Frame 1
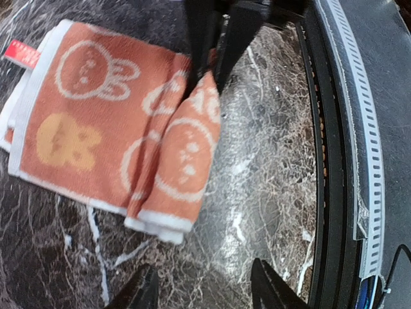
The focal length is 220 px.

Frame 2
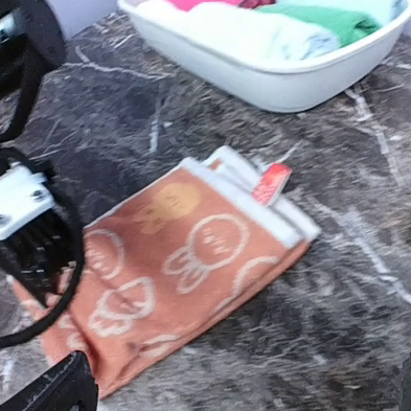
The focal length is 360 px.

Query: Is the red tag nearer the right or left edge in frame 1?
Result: Left.
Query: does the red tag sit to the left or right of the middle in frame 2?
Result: Right.
